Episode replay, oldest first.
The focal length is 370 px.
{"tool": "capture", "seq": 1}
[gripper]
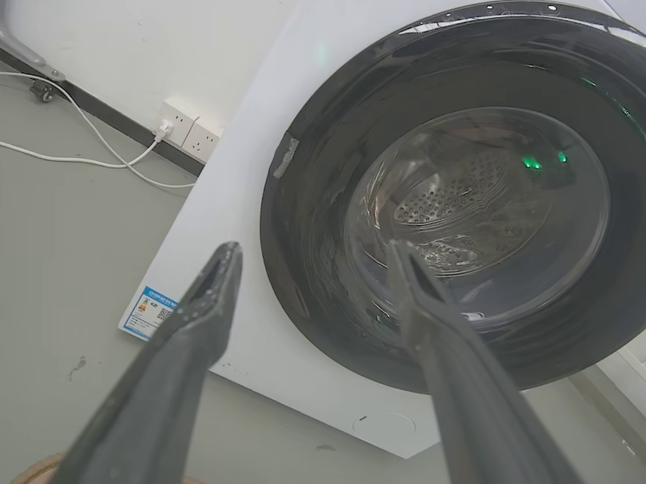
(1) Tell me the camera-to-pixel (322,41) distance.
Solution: Roughly 0.349 m
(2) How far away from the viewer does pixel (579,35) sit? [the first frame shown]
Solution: Roughly 0.315 m
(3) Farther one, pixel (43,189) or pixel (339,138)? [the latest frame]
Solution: Pixel (43,189)
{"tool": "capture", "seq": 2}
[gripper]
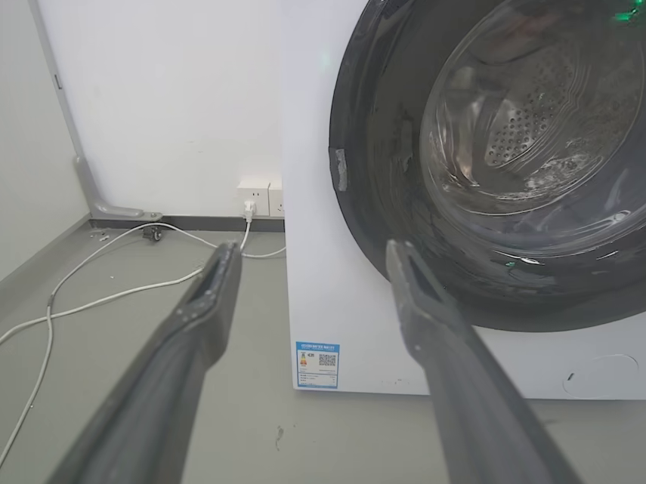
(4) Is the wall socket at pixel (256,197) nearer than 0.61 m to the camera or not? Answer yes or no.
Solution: No
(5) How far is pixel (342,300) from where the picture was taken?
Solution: Roughly 0.542 m
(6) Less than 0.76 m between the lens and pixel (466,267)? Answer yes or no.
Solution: Yes
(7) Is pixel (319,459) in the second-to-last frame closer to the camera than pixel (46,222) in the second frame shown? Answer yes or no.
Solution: Yes
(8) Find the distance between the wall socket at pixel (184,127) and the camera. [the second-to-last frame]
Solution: Roughly 1.042 m
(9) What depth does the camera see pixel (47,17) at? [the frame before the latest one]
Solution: Roughly 0.905 m
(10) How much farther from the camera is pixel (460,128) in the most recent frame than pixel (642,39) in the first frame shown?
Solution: 0.112 m
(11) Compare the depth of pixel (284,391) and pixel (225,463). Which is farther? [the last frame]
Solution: Pixel (284,391)
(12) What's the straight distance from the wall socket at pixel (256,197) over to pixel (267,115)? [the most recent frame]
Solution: Roughly 0.254 m
